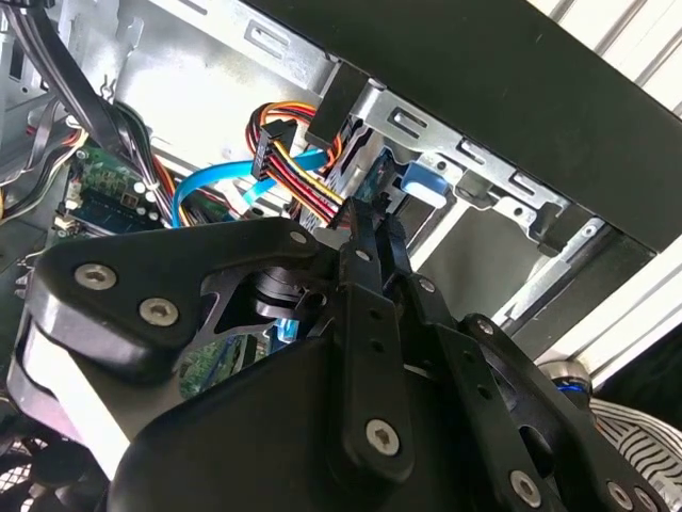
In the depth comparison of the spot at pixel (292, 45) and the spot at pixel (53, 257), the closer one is the spot at pixel (53, 257).
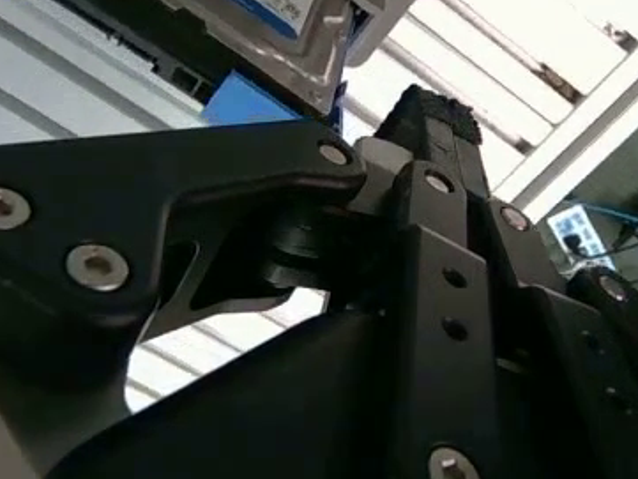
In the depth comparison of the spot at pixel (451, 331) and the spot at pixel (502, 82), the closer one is the spot at pixel (451, 331).
